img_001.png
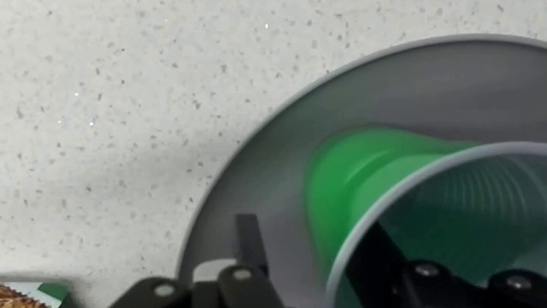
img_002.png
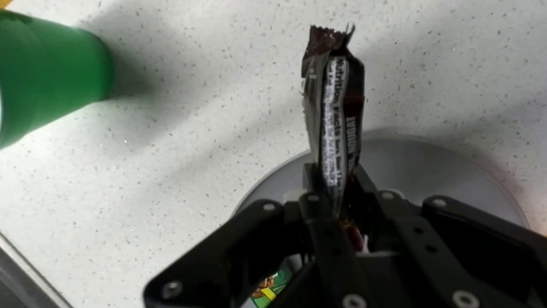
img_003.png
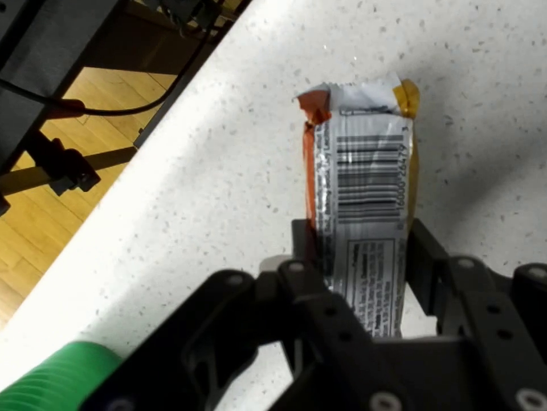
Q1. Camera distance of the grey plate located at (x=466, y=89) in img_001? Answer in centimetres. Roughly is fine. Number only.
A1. 26

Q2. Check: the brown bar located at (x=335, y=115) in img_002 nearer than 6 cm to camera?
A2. no

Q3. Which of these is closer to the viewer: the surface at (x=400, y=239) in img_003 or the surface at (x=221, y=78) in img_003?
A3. surface at (x=400, y=239) in img_003

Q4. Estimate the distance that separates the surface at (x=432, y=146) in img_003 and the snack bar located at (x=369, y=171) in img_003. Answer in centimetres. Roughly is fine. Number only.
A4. 8

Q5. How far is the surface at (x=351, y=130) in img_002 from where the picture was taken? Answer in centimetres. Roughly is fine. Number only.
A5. 14

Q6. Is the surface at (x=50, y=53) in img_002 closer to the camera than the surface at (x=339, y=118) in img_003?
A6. no

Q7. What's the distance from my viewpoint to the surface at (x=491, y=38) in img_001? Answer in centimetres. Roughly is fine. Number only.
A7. 26

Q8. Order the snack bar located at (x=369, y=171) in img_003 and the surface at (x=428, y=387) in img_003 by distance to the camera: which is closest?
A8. surface at (x=428, y=387) in img_003

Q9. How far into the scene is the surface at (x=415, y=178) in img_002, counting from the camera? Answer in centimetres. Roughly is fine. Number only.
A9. 25

